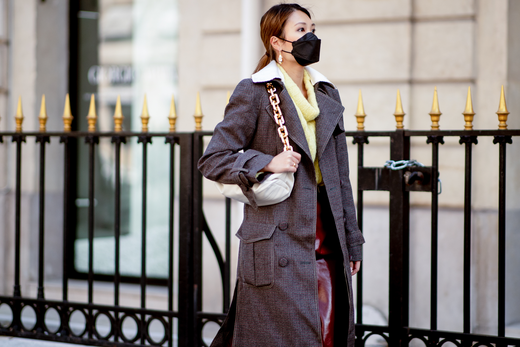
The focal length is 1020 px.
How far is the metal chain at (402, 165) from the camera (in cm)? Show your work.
Edges: (384, 165), (424, 164)
Actual size ~ 24.1 cm
Apparent size = sqrt((424 - 384)**2 + (165 - 164)**2) = 40 px
Distance = focal length * actual size / apparent size = 1020 * 24.1 / 40 = 614.5 cm
